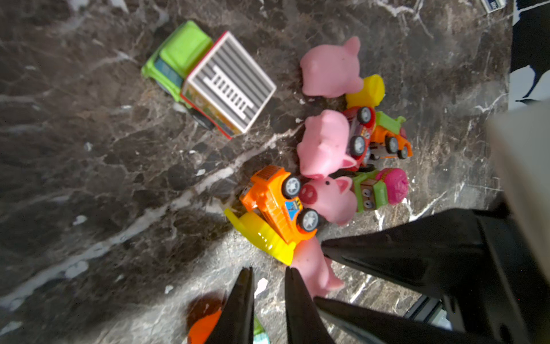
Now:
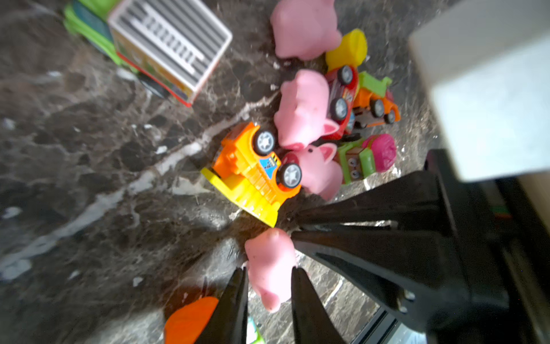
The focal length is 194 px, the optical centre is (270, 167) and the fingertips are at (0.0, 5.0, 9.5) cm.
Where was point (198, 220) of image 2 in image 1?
[224, 237]
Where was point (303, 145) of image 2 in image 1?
[323, 176]
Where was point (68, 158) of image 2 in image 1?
[127, 177]
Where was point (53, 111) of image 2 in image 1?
[121, 137]
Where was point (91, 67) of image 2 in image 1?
[154, 101]
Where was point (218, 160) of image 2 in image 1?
[247, 195]
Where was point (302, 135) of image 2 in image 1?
[323, 167]
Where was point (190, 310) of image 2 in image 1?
[209, 321]
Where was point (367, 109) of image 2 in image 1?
[382, 145]
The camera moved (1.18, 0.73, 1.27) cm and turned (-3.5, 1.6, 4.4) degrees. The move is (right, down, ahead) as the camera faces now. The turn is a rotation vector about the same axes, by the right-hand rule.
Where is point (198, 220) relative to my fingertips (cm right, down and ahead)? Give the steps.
Match in image 1: (224, 237)
Lens distortion: small
Corrected for the turn = (224, 237) rotated by (3.5, -1.6, -4.4) degrees = (224, 228)
Parallax in x = 224 - 198 = 26 px
Pixels from centre = 224 - 270 = -46 px
Depth = (focal length × move right - pixels from centre × move ahead) / parallax = (194 × 1.18 - (-46) × 1.27) / 26 = (228.92 - (-58.42)) / 26 = 287.34 / 26 = 11.1 cm
Right of the camera = (x - centre x) × depth / focal length = (198 - 270) × 11.1 / 194 = -4.1 cm
Down from the camera = (y - centre y) × depth / focal length = (220 - 167) × 11.1 / 194 = 3.0 cm
Offset = (right, down, depth) - fingertips = (-4.1, 3.0, 11.1) - (0.0, 5.0, 9.5) = (-4.1, -2.0, 1.6) cm
Between the fingers? no
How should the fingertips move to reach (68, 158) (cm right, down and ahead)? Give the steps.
Match in image 1: (127, 177)
Lens distortion: small
Corrected for the turn = (127, 177) rotated by (3.5, -1.6, -4.4) degrees = (120, 177)
Parallax in x = 120 - 68 = 52 px
Pixels from centre = 120 - 270 = -150 px
Depth = (focal length × move right - pixels from centre × move ahead) / parallax = (194 × 1.18 - (-150) × 1.27) / 52 = (228.92 - (-190.5)) / 52 = 419.42 / 52 = 8.1 cm
Right of the camera = (x - centre x) × depth / focal length = (68 - 270) × 8.1 / 194 = -8.4 cm
Down from the camera = (y - centre y) × depth / focal length = (158 - 167) × 8.1 / 194 = -0.4 cm
Offset = (right, down, depth) - fingertips = (-8.4, -0.4, 8.1) - (0.0, 5.0, 9.5) = (-8.4, -5.4, -1.4) cm
Between the fingers? no
